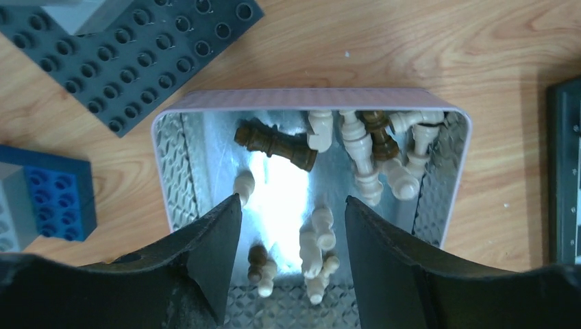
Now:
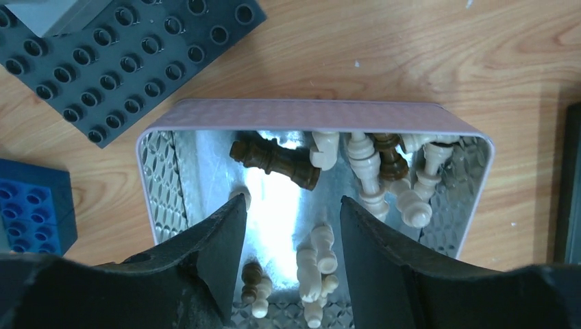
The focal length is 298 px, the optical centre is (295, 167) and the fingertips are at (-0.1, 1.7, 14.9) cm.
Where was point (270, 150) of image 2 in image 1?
[271, 135]
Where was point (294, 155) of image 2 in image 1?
[293, 141]
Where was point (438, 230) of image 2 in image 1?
[429, 208]
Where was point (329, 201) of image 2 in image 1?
[328, 184]
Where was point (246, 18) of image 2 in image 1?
[246, 15]
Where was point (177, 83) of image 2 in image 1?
[186, 76]
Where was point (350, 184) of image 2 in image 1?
[346, 167]
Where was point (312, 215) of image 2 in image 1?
[312, 198]
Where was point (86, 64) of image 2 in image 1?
[108, 61]
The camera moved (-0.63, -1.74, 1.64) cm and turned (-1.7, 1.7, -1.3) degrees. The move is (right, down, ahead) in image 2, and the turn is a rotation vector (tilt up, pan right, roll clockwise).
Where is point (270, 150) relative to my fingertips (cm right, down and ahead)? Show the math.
Same point in image 1: (271, 135)
Lens distortion: small
Without the rotation = (271, 135) rotated by (1.7, -1.7, 1.3) degrees = (263, 125)
Disparity in y = 125 − 150 = -25 px
Pixels from centre = 125 − 167 = -42 px
Depth = (focal length × move down − pixels from centre × move ahead) ÷ disparity = (298 × (-1.74) − (-42) × 1.64) ÷ (-25) = (-518.52 − (-68.88)) ÷ (-25) = -449.64 ÷ (-25) = 18.0 cm
Right of the camera = (x − centre x) × depth ÷ focal length = (270 − 295) × 18.0 ÷ 298 = -1.5 cm
Down from the camera = (y − centre y) × depth ÷ focal length = (150 − 167) × 18.0 ÷ 298 = -1.0 cm
From the fingertips = (right, down, depth) − fingertips = (-1.5, -1.0, 18.0) − (-0.1, 1.7, 14.9) = (-1.4, -2.7, 3.1) cm
Between the fingers? no
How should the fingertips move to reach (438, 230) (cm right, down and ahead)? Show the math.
Same point in image 1: (429, 208)
Lens distortion: small
Without the rotation = (429, 208) rotated by (1.7, -1.7, 1.3) degrees = (417, 201)
Disparity in y = 201 − 230 = -29 px
Pixels from centre = 201 − 167 = 34 px
Depth = (focal length × move down − pixels from centre × move ahead) ÷ disparity = (298 × (-1.74) − 34 × 1.64) ÷ (-29) = (-518.52 − 55.76) ÷ (-29) = -574.28 ÷ (-29) = 19.8 cm
Right of the camera = (x − centre x) × depth ÷ focal length = (438 − 295) × 19.8 ÷ 298 = 9.5 cm
Down from the camera = (y − centre y) × depth ÷ focal length = (230 − 167) × 19.8 ÷ 298 = 4.2 cm
From the fingertips = (right, down, depth) − fingertips = (9.5, 4.2, 19.8) − (-0.1, 1.7, 14.9) = (9.6, 2.5, 4.9) cm
Between the fingers? no
